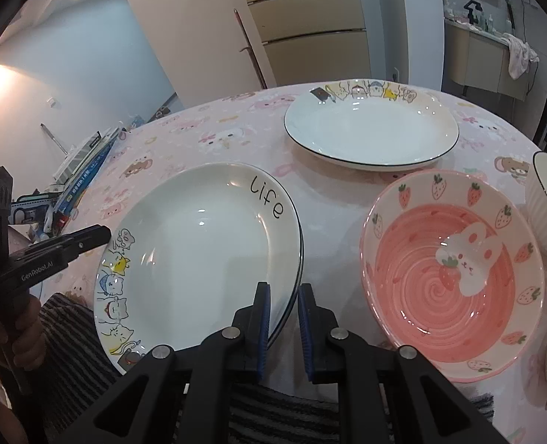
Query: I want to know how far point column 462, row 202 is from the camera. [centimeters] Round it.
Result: 11 cm.
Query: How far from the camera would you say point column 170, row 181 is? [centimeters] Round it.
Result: 22 cm.
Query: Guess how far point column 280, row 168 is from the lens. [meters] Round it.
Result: 0.24 m.
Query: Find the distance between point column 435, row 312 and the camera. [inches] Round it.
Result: 4 in.
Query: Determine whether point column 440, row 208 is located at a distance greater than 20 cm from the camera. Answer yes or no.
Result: No.
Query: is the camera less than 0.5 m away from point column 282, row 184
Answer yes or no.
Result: Yes.
